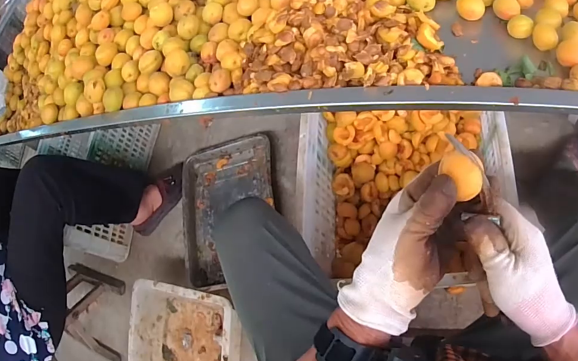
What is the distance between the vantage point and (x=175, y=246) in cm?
103.2

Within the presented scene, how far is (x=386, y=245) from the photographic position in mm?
270

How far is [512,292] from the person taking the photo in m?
0.226

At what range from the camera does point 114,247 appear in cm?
105.6

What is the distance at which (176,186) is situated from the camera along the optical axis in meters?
1.059

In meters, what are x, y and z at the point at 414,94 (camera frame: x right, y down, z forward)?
(0.148, -0.104, 0.413)

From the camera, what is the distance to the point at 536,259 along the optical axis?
0.224m

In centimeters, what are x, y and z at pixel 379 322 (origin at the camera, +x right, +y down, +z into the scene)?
(6.8, 11.5, 27.3)

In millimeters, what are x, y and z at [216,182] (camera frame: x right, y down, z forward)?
(-215, 5, 1062)

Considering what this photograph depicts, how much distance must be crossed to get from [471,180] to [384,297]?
11.3 cm

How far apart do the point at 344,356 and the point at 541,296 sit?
16.4 centimetres

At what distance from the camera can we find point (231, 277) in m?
0.490

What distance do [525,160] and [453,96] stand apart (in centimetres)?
58.5

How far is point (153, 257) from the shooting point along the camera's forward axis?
1.049m

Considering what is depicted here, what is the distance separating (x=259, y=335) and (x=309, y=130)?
37.8 cm

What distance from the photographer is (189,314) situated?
958mm
